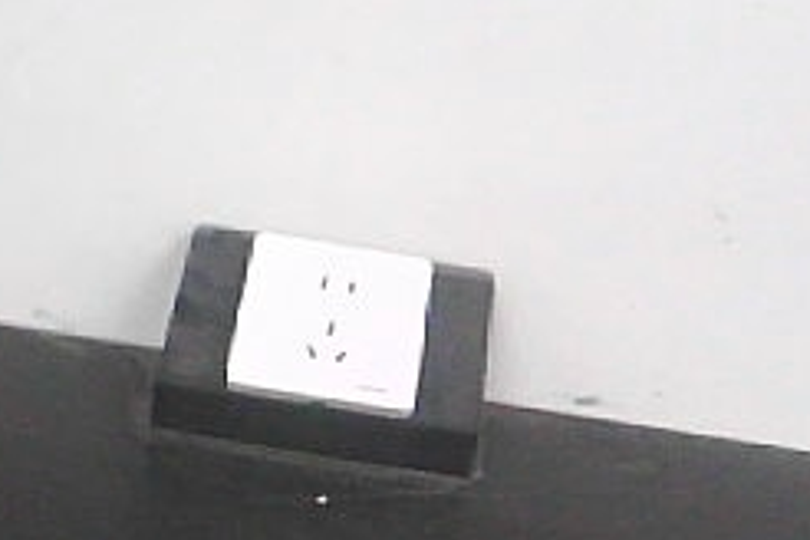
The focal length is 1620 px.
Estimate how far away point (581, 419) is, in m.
0.81
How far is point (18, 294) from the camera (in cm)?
80.3
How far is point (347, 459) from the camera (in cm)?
73.0
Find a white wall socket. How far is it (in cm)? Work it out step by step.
Location: (330, 317)
Edge pixels: (238, 309), (423, 338)
Apparent size = √((423 - 238)² + (338 - 309)²) = 187 px
Physical size ≈ 8.6 cm
Distance from the camera = focal length · physical size / apparent size = 1620 · 8.6 / 187 = 74.5 cm
